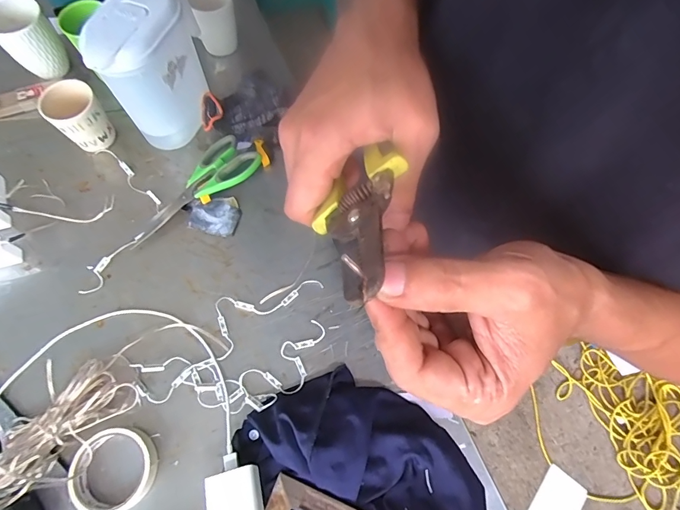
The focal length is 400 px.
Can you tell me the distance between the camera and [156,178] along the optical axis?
2.011 feet

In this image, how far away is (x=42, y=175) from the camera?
24.01 inches

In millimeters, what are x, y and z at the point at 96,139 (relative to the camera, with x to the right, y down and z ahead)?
(-367, -174, 603)

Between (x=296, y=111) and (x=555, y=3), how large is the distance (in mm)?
131

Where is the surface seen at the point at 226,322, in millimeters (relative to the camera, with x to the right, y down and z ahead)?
(-153, 91, 538)

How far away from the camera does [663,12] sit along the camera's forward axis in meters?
0.152

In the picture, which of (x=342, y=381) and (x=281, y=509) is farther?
(x=342, y=381)

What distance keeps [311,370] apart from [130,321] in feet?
0.823

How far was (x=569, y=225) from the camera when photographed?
0.709 feet

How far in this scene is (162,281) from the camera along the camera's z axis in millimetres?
558

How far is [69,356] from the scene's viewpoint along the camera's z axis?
1.686 feet

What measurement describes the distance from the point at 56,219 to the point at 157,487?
39.5cm

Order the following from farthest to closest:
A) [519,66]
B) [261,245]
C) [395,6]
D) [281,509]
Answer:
[261,245], [281,509], [395,6], [519,66]

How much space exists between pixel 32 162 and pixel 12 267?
0.170 m

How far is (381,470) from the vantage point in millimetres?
457

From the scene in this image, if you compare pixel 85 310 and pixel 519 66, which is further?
pixel 85 310

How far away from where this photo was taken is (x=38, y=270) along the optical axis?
561 mm

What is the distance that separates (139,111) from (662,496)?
5.504 ft

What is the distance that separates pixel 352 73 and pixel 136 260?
0.472m

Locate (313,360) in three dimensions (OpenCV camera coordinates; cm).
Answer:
(-3.4, 13.9, 52.5)

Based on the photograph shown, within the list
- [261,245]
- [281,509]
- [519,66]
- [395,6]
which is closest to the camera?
[519,66]

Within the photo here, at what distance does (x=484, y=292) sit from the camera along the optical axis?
15.8 centimetres

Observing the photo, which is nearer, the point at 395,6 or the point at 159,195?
the point at 395,6
